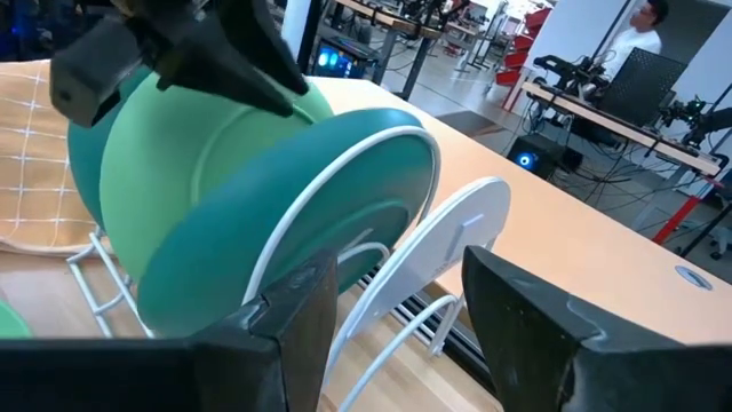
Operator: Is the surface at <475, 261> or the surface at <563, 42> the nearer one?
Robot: The surface at <475, 261>
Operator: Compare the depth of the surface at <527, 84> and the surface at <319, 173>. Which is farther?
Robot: The surface at <527, 84>
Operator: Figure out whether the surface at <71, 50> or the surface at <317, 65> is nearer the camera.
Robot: The surface at <71, 50>
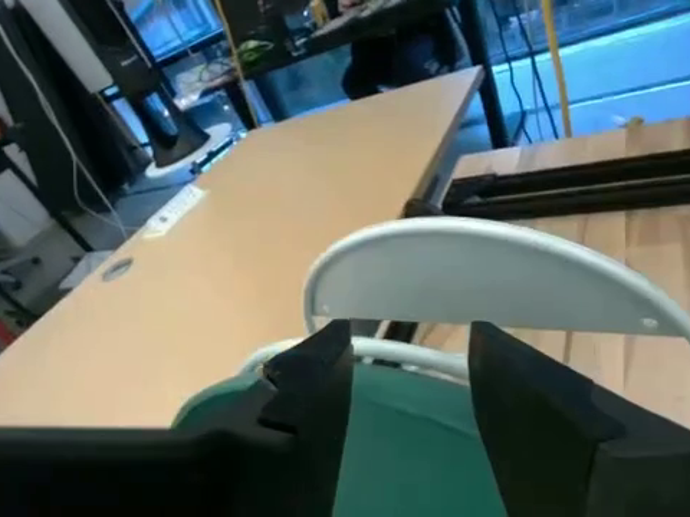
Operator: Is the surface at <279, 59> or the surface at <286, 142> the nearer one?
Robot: The surface at <286, 142>
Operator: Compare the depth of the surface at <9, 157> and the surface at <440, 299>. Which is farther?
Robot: The surface at <9, 157>
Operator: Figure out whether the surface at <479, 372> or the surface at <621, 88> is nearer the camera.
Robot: The surface at <479, 372>
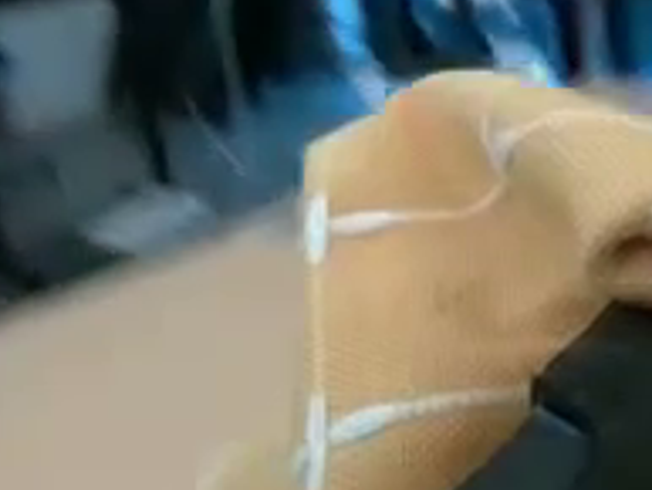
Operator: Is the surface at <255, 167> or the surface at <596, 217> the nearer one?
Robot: The surface at <596, 217>
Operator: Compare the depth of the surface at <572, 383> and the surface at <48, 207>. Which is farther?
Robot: The surface at <48, 207>
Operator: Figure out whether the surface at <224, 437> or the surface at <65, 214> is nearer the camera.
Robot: The surface at <224, 437>
